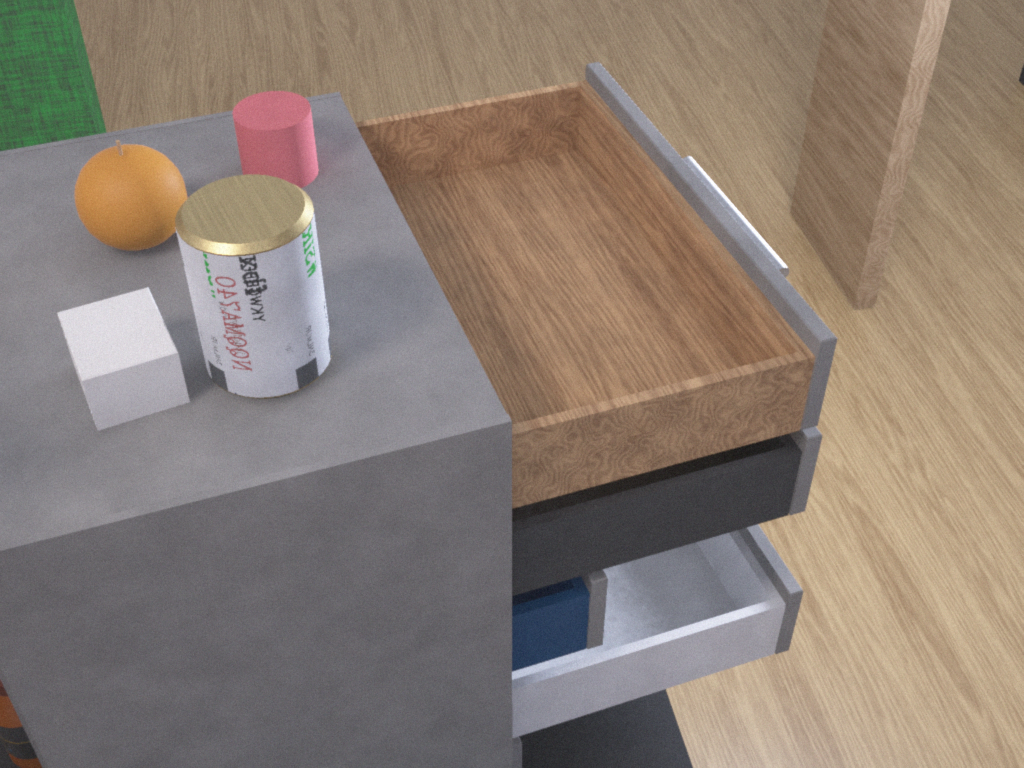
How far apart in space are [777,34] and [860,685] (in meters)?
2.111

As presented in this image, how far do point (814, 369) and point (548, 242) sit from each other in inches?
10.62

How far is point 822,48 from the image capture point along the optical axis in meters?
2.509

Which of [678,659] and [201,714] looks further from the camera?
[678,659]

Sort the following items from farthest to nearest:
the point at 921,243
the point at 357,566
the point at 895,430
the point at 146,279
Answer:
the point at 921,243 > the point at 895,430 > the point at 146,279 > the point at 357,566

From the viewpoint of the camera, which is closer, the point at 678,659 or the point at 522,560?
the point at 522,560

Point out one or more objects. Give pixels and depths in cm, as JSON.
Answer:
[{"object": "box", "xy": [124, 358], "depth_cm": 68.9}, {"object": "cylinder", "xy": [276, 136], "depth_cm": 85.0}]

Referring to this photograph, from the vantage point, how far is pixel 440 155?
103.3cm

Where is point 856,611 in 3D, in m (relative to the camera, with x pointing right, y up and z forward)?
(0.546, -0.361, 1.979)

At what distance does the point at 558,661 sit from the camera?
99.9 cm

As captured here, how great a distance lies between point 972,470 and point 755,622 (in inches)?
54.76

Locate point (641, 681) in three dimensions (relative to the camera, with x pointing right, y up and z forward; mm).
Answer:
(100, -230, 963)

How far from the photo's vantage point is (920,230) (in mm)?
2747

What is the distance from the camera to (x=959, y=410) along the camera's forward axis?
91.39 inches

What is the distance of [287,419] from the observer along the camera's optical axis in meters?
0.710

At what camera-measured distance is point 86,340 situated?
701 mm

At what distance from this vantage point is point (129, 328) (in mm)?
708

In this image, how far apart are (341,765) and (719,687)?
1107 mm
